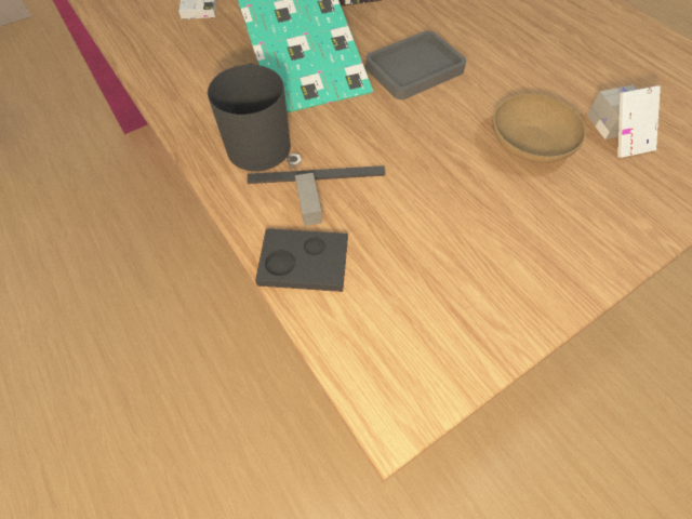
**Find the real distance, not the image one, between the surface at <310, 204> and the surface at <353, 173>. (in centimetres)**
9.3 centimeters

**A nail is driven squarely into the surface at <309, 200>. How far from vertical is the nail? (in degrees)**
0°

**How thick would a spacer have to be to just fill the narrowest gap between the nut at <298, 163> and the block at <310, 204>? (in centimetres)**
3.5 centimeters

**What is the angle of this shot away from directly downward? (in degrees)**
32°

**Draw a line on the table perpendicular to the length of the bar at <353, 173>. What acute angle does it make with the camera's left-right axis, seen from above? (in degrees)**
86°

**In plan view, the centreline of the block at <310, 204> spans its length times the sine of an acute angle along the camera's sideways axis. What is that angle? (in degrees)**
11°

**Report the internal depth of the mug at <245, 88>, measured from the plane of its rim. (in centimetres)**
10.0 centimeters

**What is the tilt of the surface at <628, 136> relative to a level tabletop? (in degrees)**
51°

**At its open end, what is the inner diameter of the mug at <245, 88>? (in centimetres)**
9.7 centimeters

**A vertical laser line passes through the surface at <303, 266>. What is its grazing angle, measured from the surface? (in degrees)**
90°

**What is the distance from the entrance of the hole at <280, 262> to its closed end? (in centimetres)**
1.2 centimeters

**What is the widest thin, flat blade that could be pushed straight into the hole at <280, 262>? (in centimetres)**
3.8 centimeters

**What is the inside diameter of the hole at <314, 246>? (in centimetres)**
2.7 centimeters

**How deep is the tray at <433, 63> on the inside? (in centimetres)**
1.2 centimeters

